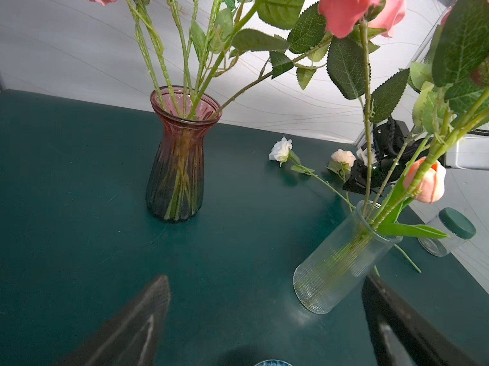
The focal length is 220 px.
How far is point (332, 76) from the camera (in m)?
0.25
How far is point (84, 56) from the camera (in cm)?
50.8
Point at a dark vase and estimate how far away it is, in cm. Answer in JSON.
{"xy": [174, 195], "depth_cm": 37.2}
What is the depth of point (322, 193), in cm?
63.2
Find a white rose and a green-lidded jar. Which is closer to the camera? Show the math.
White rose: pixel (281, 148), depth ≈ 64.7 cm
Green-lidded jar: pixel (449, 222), depth ≈ 56.7 cm
Compare the depths: 56.7 < 64.7
Closer to the camera: green-lidded jar
